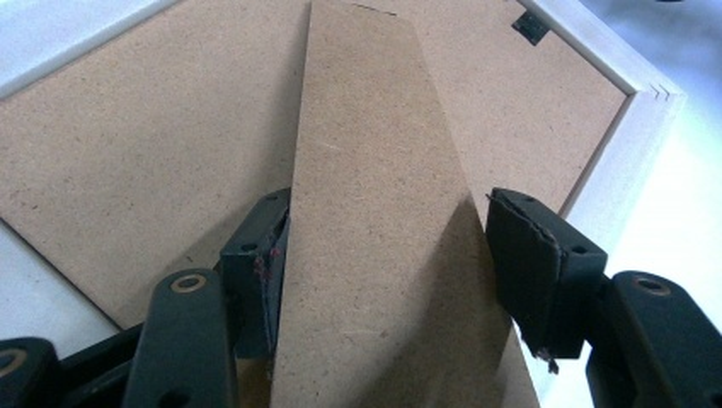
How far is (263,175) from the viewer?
0.121 m

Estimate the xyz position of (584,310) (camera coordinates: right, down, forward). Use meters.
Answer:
(0.044, 0.021, 0.071)

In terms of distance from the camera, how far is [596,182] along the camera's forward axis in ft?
0.516

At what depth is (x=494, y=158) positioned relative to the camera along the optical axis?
148 mm

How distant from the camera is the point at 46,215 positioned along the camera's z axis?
0.350 ft

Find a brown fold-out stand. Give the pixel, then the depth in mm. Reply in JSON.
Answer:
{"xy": [383, 213], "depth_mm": 90}

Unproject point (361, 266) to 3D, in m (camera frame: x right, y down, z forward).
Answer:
(0.000, 0.014, 0.082)

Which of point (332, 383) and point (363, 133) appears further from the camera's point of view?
point (363, 133)

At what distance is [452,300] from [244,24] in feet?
0.421

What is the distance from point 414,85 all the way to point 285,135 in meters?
0.048

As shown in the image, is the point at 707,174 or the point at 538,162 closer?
the point at 538,162

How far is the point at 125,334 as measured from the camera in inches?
2.49

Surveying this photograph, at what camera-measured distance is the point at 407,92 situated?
0.399 feet

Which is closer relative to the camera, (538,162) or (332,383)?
(332,383)

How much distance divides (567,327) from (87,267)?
4.87 inches

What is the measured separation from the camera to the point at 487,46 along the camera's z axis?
170mm

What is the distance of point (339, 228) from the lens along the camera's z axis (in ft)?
0.282
